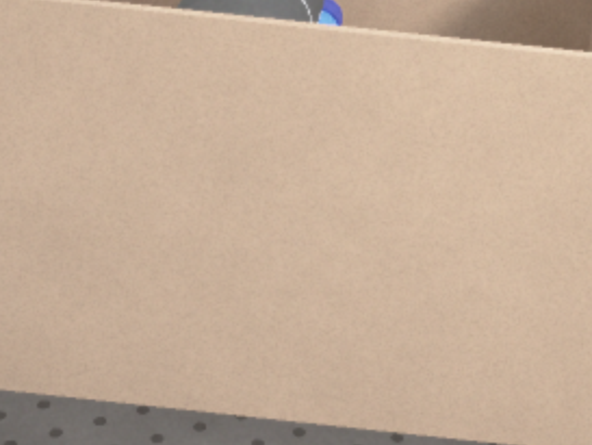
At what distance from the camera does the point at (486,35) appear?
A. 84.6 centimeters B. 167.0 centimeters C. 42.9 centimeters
A. 84.6 centimeters
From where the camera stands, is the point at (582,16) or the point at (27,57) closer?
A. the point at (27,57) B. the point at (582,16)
A. the point at (27,57)
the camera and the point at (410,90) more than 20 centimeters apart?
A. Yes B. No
A. Yes
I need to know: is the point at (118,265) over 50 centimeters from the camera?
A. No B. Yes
B. Yes
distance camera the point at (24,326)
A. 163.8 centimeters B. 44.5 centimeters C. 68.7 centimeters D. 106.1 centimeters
C. 68.7 centimeters
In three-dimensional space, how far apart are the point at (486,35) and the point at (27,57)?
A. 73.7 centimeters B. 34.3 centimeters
B. 34.3 centimeters
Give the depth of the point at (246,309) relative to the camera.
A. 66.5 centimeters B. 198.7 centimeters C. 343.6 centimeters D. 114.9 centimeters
A. 66.5 centimeters
